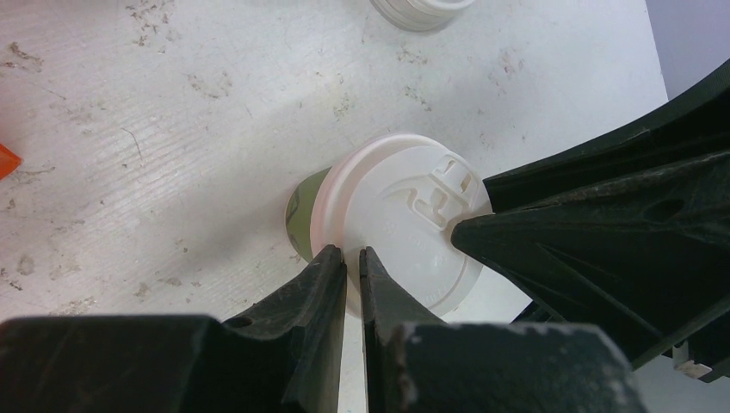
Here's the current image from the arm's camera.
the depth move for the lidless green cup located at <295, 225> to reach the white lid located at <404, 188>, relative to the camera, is closer
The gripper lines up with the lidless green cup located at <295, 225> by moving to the left.
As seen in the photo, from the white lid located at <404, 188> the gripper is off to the left.
